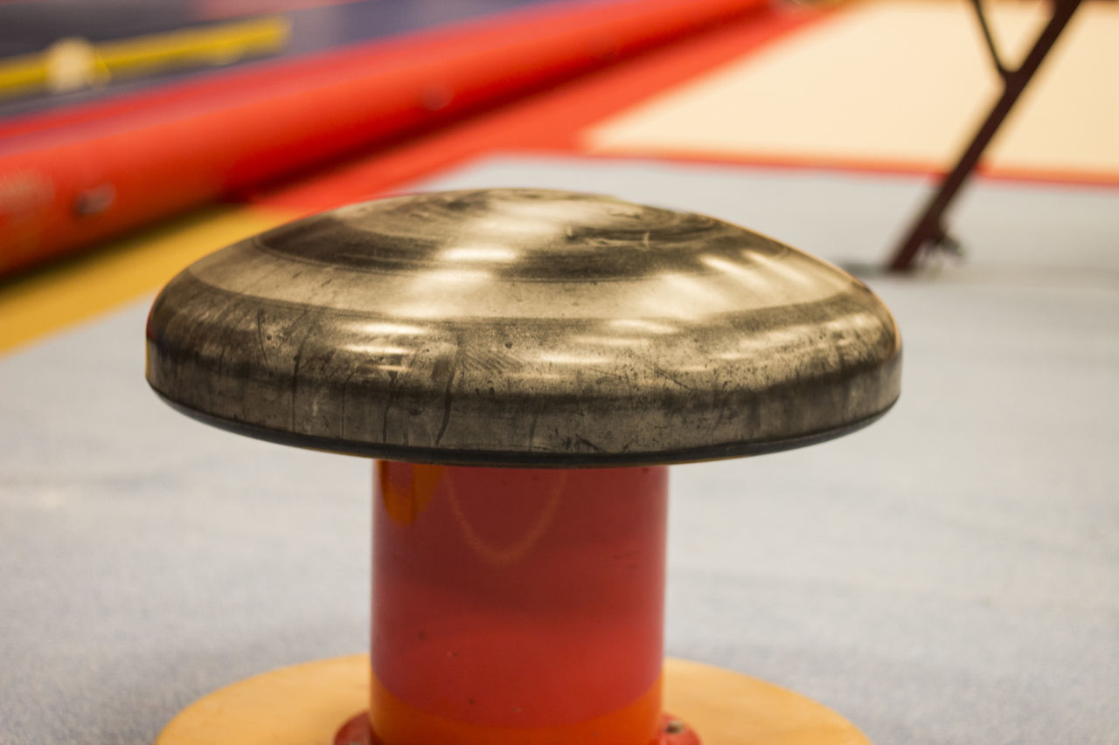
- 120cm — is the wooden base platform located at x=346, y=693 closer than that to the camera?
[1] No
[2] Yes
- [1] No
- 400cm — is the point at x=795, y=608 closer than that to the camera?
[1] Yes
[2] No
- [1] Yes
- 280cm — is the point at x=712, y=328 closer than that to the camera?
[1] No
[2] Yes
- [2] Yes
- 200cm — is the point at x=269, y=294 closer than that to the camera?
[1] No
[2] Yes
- [2] Yes
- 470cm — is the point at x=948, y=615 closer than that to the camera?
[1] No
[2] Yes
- [2] Yes
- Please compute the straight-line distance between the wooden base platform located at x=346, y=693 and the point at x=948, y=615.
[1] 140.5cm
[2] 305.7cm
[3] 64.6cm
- [3] 64.6cm
